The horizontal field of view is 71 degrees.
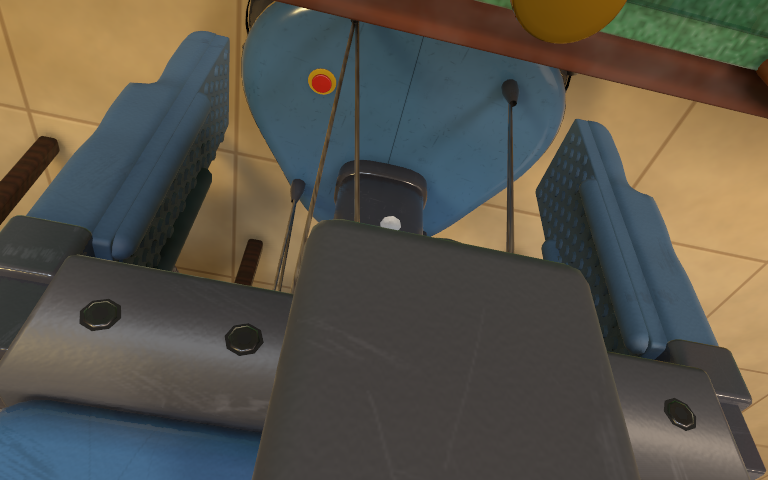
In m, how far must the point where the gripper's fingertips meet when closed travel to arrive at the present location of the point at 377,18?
0.19

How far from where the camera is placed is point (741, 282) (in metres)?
1.60

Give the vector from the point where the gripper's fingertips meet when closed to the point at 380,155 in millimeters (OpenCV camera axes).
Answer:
(-10, -124, 857)

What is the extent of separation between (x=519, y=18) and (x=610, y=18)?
0.03 meters

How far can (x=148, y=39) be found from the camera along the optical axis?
1.16m

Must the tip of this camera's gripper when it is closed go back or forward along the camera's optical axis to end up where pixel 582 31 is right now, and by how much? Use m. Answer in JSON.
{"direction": "forward", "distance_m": 0.026}

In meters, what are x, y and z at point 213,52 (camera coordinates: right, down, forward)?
(-0.042, -0.046, 0.132)

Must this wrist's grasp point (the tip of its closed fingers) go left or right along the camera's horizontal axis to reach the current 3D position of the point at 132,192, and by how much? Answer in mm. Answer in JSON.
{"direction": "left", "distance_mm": 48}

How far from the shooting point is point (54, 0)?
111.2cm

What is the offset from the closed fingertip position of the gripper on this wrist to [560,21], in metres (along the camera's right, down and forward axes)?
(0.055, -0.038, 0.024)

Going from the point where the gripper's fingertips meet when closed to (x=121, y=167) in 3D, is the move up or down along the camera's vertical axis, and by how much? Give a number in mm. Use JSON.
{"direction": "down", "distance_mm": 21}

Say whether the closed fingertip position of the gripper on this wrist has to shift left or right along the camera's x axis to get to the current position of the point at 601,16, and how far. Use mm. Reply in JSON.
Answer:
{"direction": "right", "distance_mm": 68}

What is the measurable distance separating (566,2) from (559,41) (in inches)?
0.52

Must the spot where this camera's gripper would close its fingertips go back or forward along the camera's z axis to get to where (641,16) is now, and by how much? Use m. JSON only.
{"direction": "forward", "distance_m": 0.142}

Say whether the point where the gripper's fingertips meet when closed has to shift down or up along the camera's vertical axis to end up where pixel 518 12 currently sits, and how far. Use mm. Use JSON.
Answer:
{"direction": "up", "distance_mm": 41}

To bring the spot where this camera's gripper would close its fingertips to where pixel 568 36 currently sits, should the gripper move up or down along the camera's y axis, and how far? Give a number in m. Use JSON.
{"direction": "up", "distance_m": 0.035}

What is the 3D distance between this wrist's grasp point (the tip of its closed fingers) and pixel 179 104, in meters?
0.06

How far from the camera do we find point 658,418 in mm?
74

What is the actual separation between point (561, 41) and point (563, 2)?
0.52 inches

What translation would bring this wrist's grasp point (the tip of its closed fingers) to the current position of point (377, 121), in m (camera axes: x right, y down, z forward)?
(-0.015, -0.177, 0.804)
